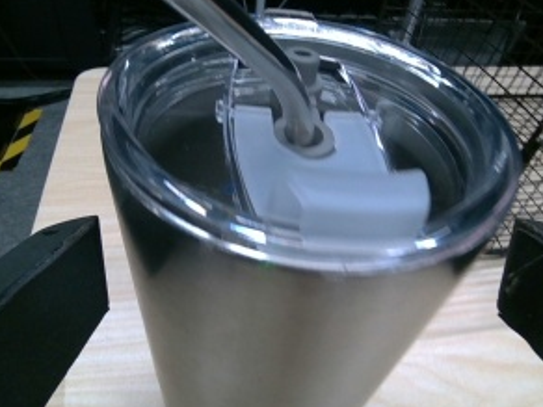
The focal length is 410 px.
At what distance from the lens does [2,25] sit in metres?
1.362

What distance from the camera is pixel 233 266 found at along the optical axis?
0.212 feet

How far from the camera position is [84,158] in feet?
1.034

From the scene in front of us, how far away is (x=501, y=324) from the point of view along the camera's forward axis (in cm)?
24.2

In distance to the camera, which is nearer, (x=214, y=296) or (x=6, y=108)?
(x=214, y=296)

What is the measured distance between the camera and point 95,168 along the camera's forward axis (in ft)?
1.016

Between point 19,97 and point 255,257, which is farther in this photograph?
point 19,97

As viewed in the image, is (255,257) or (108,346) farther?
(108,346)

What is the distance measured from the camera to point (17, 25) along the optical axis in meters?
1.378

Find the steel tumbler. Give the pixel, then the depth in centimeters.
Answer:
[281,294], 6.6 centimeters

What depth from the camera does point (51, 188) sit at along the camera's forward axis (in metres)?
0.289

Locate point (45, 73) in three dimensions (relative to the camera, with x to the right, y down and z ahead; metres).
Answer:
(-0.855, -0.492, 1.514)

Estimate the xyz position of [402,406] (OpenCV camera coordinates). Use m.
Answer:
(0.066, 0.103, 0.203)

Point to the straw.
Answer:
[244, 43]

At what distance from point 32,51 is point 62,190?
1.466 m

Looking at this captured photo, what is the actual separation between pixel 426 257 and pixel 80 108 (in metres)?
0.373

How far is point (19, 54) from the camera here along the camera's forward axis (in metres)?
1.440

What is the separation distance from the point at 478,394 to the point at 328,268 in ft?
0.663
